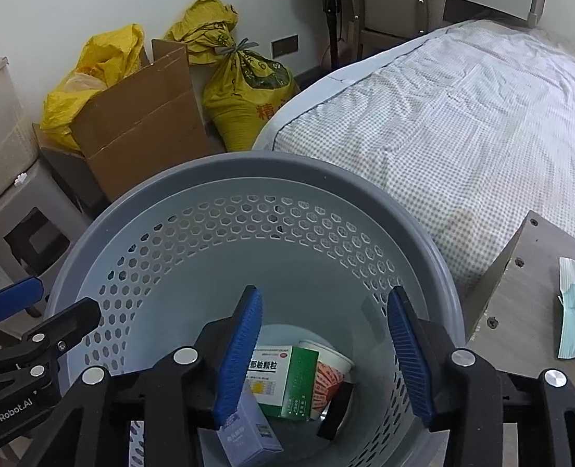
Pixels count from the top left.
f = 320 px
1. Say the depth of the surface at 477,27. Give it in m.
approximately 0.788 m
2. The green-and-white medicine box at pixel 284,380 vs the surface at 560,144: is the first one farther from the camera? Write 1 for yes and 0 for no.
0
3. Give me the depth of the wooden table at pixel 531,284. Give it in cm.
approximately 17.6 cm
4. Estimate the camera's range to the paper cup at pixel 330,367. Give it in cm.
approximately 32.5 cm
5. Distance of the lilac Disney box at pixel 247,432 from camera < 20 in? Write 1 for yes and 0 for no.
1
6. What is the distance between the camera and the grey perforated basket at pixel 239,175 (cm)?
approximately 25.4 cm
